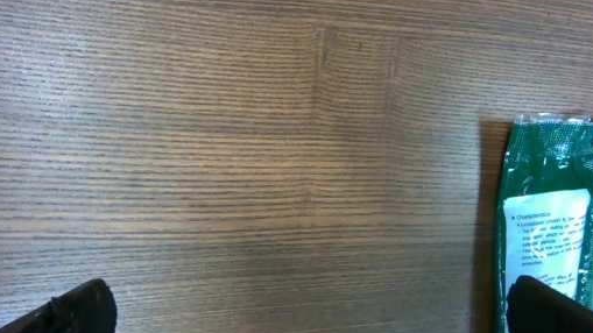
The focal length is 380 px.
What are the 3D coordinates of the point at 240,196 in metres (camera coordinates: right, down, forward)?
(-0.025, 0.014, 0.174)

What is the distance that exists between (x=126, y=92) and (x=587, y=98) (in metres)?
0.240

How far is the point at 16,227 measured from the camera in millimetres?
157

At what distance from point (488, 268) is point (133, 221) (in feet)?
0.620

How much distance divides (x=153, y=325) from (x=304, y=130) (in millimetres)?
113

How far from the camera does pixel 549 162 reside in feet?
0.651

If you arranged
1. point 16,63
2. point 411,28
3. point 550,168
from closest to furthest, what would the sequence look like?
point 16,63 → point 411,28 → point 550,168

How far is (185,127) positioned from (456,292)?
169 mm

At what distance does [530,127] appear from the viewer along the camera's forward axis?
196mm

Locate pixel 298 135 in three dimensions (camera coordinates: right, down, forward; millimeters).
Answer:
(1, -14, 175)

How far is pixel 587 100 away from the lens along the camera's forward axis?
206mm

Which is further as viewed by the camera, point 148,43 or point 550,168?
point 550,168

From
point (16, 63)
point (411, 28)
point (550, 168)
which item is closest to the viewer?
point (16, 63)

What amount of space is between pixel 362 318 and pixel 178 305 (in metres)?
0.094

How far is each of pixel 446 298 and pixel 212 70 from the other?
0.565 ft

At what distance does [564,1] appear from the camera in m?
0.192

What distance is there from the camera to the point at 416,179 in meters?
0.192

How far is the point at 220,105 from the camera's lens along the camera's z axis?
0.543 feet

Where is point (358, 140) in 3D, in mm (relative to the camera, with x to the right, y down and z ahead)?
(30, -13, 181)

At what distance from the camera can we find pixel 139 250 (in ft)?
0.553

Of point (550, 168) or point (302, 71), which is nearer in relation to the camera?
point (302, 71)

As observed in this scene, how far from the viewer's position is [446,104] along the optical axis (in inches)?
7.39

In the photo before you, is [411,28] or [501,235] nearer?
[411,28]
